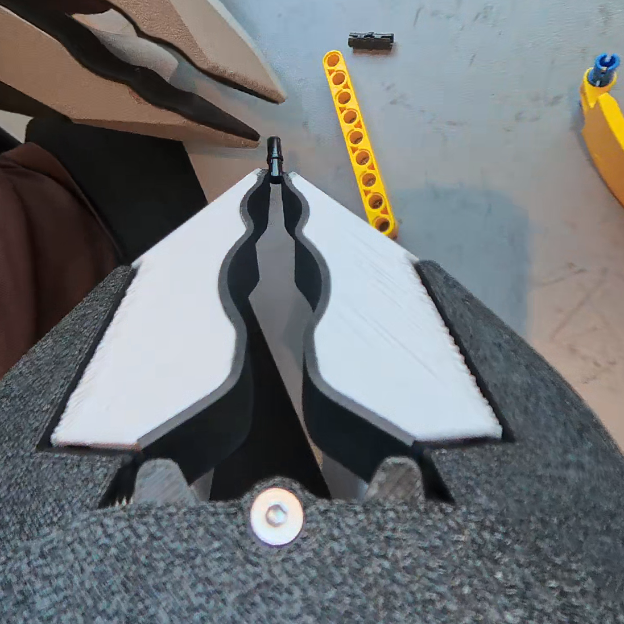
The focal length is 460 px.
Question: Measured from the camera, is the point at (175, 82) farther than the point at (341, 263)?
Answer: yes

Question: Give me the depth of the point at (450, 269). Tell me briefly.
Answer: Estimated at 147 millimetres.

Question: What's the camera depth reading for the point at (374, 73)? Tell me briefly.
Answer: Estimated at 155 millimetres.

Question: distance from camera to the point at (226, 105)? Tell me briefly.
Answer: Somewhere near 177 millimetres.

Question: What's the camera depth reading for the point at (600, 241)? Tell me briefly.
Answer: Depth: 132 millimetres.

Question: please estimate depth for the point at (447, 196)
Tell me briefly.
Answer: Estimated at 147 millimetres.

